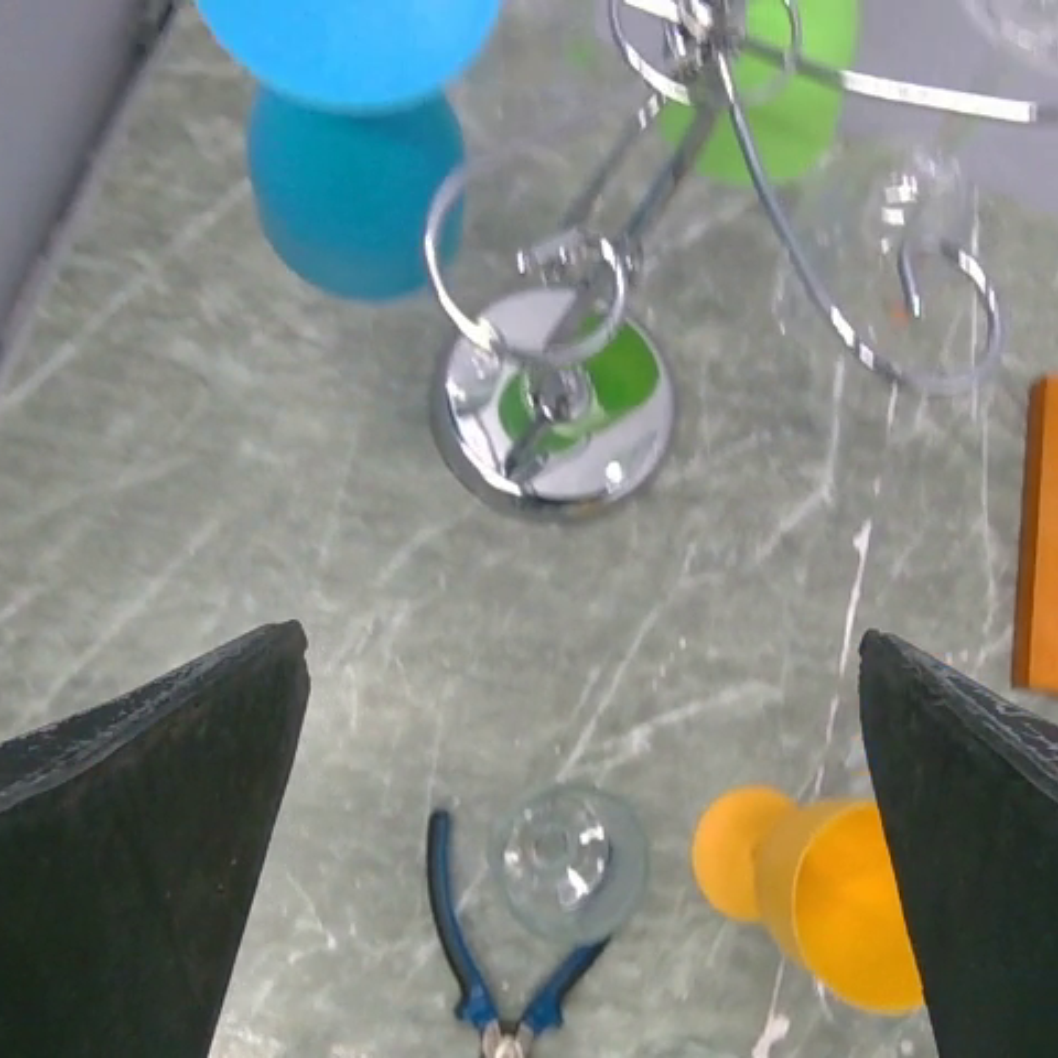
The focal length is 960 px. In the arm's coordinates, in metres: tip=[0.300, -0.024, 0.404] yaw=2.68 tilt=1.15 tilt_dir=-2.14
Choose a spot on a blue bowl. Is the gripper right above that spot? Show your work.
Blue bowl: at (358, 56)
Where the gripper would land: (440, 737)
Error right in the picture: about -0.048 m
Error up in the picture: about 0.149 m
Picture right, in the arm's axes = (cos(yaw), sin(yaw)) = (cos(2.68), sin(2.68)) = (-0.895, 0.445)
Picture up, in the arm's axes = (-sin(yaw), cos(yaw)) = (-0.445, -0.895)
Move = error right * picture right + error up * picture up = -0.048 * (-0.895, 0.445) + 0.149 * (-0.445, -0.895) = (-0.023, -0.155) m
Target = tip + move = (0.300, -0.024) + (-0.023, -0.155) = (0.277, -0.179) m
Distance to move = sqrt((-0.023)^2 + (-0.155)^2) = 0.157 m
Lined up (within 0.02 m)? 0.157 >= 0.02, so no
